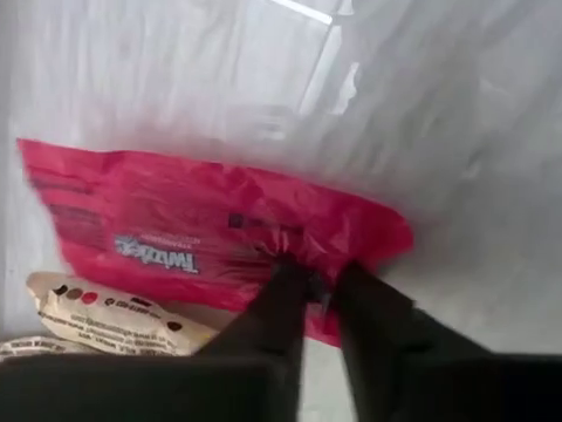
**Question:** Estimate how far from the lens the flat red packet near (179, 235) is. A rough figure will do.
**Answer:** 94 millimeters

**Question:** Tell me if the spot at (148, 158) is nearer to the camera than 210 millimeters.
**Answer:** yep

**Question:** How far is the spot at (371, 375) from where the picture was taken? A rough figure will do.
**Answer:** 77 millimeters

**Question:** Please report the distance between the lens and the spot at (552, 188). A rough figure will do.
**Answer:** 74 millimeters

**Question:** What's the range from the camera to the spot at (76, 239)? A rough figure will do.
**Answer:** 102 millimeters

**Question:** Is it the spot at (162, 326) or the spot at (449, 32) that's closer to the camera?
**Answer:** the spot at (449, 32)

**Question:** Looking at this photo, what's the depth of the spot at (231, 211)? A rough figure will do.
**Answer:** 89 millimeters

